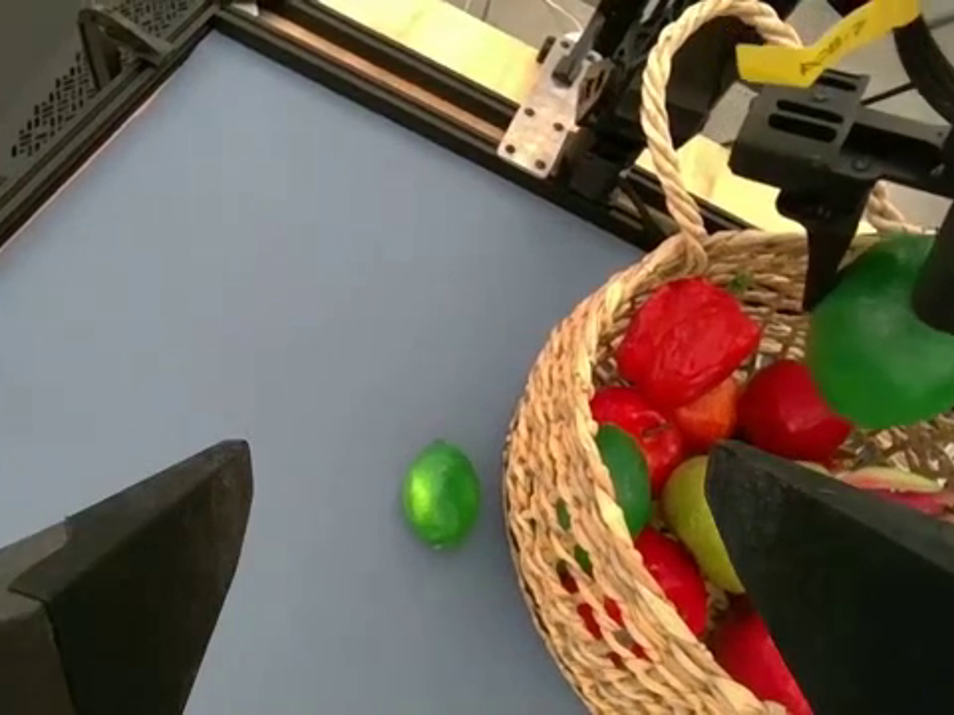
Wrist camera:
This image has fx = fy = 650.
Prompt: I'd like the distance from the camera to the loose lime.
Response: 405 mm, roughly.

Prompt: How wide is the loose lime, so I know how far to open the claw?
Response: That'd be about 50 mm.

